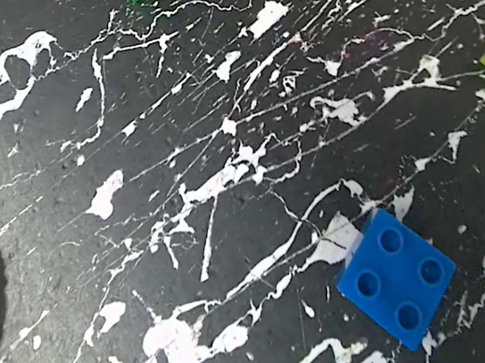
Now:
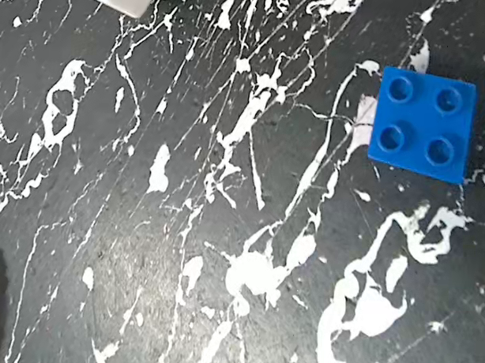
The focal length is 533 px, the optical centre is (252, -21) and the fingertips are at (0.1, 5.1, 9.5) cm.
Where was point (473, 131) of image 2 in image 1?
[438, 305]
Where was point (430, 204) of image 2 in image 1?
[367, 344]
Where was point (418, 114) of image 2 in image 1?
[399, 272]
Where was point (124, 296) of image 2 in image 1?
[26, 311]
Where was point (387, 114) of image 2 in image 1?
[370, 258]
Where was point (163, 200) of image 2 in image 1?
[101, 228]
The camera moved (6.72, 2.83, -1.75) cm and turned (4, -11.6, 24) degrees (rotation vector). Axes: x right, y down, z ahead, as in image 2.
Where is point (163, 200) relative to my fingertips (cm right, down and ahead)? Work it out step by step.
Same point in image 1: (101, 228)
Lens distortion: small
Corrected for the turn = (101, 228) rotated by (-4, 11.6, -24) degrees = (329, 288)
Parallax in x = 329 − 163 = 166 px
Pixels from centre = 329 − 252 = 77 px
Depth = (focal length × move right − pixels from centre × move ahead) ÷ parallax = (533 × 6.72 − 77 × (-1.75)) ÷ 166 = (3581.76 − (-134.75)) ÷ 166 = 3716.51 ÷ 166 = 22.4 cm
Right of the camera ≈ -3.7 cm
Down from the camera ≈ 8.6 cm
Offset = (right, down, depth) − fingertips = (-3.7, 8.6, 22.4) − (0.1, 5.1, 9.5) = (-3.8, 3.5, 12.9) cm
Between the fingers? no
